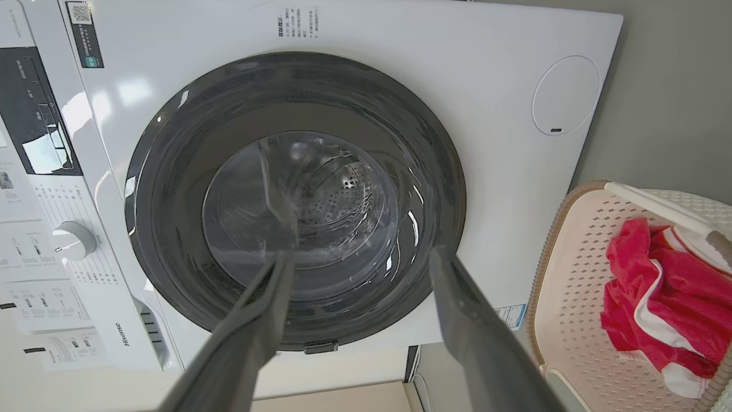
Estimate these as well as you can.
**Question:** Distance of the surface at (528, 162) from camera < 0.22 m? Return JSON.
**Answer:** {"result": false}

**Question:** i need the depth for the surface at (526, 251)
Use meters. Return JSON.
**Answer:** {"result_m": 0.625}

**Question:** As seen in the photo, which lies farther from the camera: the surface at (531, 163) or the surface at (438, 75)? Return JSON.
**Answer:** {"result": "surface at (531, 163)"}

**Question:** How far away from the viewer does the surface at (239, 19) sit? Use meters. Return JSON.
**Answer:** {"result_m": 0.369}

